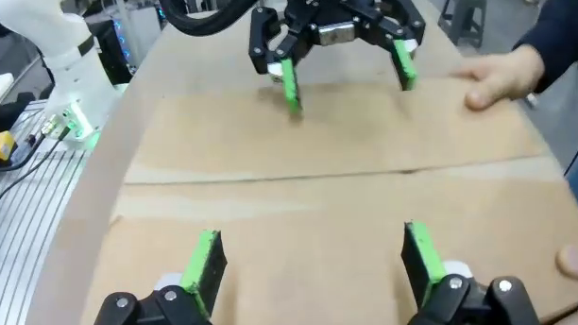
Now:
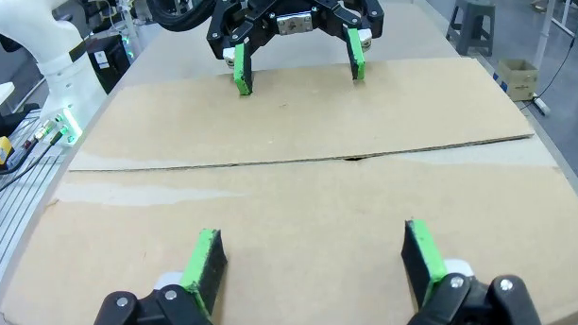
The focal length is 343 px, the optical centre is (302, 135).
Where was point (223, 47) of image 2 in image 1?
[267, 62]
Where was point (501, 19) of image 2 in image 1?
[491, 11]
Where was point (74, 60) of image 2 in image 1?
[82, 55]
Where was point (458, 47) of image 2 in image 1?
[449, 38]
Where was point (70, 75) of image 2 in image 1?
[78, 69]
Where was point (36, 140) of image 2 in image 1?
[43, 135]
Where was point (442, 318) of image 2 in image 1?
on the gripper
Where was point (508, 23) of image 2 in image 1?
[498, 15]
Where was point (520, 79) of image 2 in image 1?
hidden
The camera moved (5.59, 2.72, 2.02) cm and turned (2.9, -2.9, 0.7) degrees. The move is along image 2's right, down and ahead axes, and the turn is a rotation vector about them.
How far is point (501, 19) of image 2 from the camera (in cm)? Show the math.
In image 1: (491, 11)
Lens distortion: too large to triangulate
Depth by eye ≈ 280.0 cm
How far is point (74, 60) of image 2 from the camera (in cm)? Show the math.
In image 1: (82, 55)
Lens distortion: too large to triangulate
Depth by eye ≈ 57.0 cm
